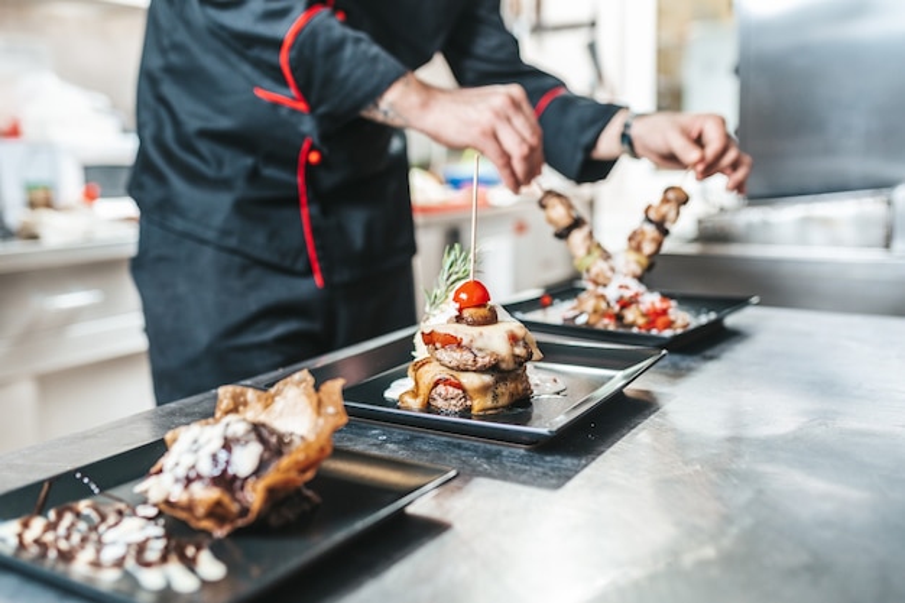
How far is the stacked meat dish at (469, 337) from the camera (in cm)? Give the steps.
Edges: (414, 359), (540, 358)
True size ≈ 13.8 cm
Apparent size = √((540 - 414)² + (359 - 358)²) = 126 px
Focal length ≈ 880 px
Depth = focal length × true size / apparent size = 880 × 13.8 / 126 = 96.4 cm
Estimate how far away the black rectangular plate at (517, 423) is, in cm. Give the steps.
Edges: (344, 405), (664, 353)
True size ≈ 37.6 cm
Apparent size = √((664 - 344)² + (405 - 353)²) = 324 px
Depth = focal length × true size / apparent size = 880 × 37.6 / 324 = 102.1 cm
